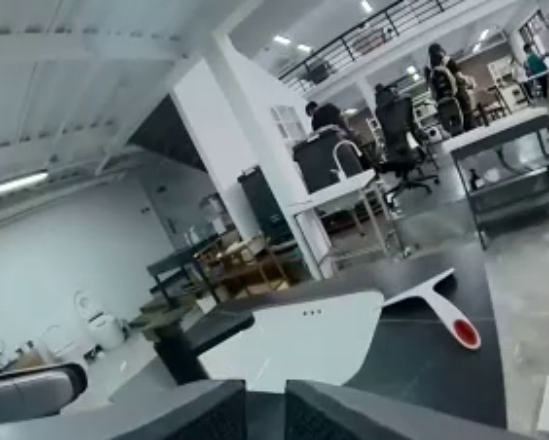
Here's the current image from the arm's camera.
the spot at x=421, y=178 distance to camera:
3.00 m
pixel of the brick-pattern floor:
can't see any brick-pattern floor
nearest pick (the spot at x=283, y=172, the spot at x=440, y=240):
the spot at x=440, y=240
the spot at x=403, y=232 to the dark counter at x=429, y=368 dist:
2.38 m
